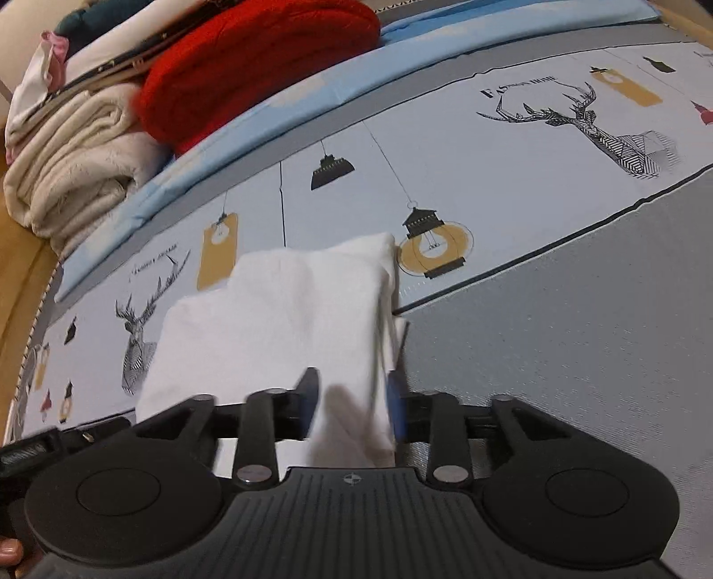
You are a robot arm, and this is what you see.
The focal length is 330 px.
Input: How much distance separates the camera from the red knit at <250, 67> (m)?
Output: About 0.54 m.
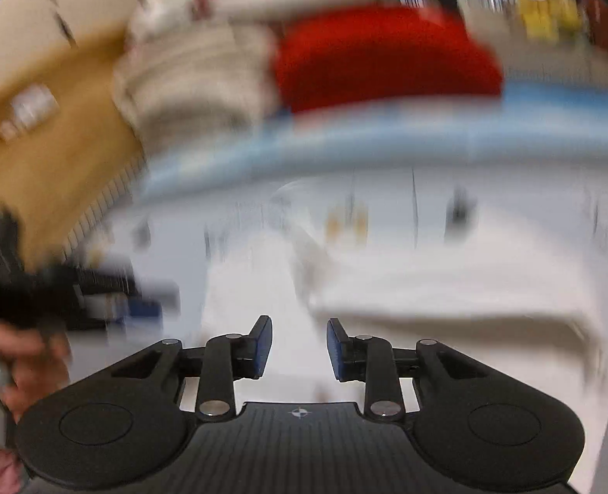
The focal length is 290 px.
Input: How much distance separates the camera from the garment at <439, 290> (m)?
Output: About 0.29 m.
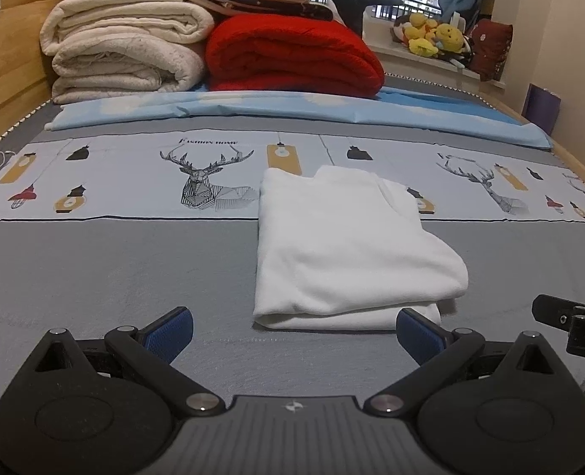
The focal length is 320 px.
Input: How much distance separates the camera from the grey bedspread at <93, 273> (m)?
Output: About 0.34 m.
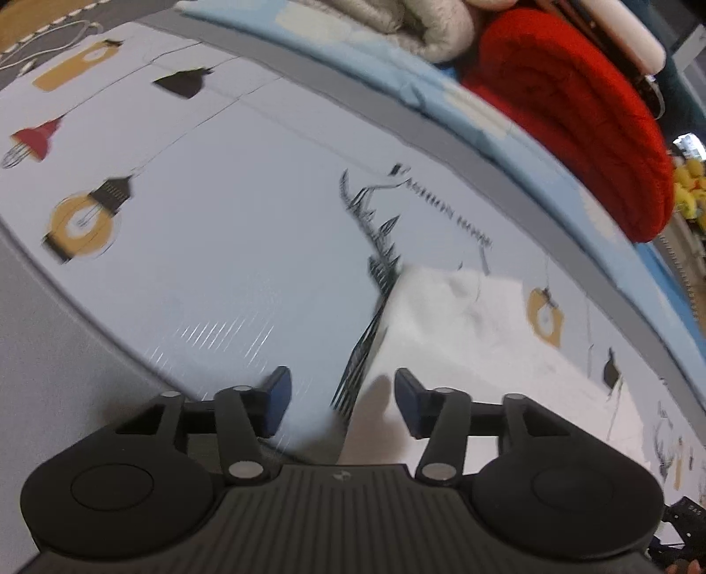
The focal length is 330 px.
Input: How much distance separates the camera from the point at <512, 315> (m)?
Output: About 0.27 m.
